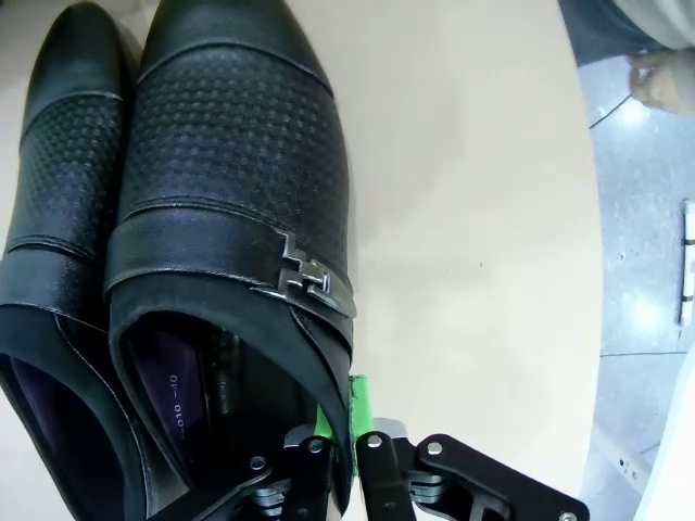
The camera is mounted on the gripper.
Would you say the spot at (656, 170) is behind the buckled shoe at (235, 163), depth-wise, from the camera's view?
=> yes
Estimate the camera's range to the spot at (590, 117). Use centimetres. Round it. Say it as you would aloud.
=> one hundred one centimetres
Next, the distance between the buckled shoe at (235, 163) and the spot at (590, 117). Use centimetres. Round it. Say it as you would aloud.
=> one hundred twenty-nine centimetres
